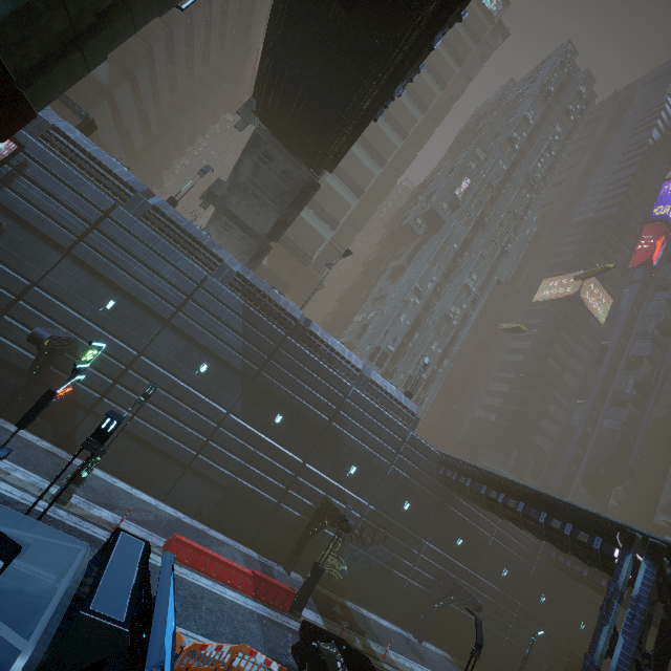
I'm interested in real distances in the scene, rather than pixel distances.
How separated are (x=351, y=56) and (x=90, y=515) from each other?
2126 cm

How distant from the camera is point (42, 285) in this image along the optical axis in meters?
17.4

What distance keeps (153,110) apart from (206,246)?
29.2 metres

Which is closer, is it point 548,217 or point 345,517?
point 345,517

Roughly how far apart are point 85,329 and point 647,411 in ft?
239

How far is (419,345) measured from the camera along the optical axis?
144 feet

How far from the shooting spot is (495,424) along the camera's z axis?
53781 mm

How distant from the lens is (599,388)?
2132 inches

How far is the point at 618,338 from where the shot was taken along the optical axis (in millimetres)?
56938

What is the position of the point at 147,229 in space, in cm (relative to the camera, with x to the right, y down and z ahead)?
(-1077, -609, 1920)

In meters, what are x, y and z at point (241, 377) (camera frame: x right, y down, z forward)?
(-5.88, 2.66, 21.02)

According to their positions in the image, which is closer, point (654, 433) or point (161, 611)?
point (161, 611)

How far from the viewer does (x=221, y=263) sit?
2111 cm

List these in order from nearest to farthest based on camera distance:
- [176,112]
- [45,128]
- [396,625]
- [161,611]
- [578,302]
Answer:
[161,611]
[45,128]
[396,625]
[176,112]
[578,302]

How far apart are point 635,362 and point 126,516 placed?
71.3 metres

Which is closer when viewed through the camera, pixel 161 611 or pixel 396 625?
pixel 161 611

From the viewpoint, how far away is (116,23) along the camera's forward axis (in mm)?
8531

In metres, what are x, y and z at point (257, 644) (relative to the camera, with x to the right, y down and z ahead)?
(-3.05, 12.07, 13.12)

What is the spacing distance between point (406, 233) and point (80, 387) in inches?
1921

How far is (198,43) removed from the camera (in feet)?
126

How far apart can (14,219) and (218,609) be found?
68.5 ft

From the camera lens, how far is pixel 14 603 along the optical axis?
4.94m

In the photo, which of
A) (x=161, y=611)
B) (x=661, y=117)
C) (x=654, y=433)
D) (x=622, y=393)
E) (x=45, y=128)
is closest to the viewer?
(x=161, y=611)
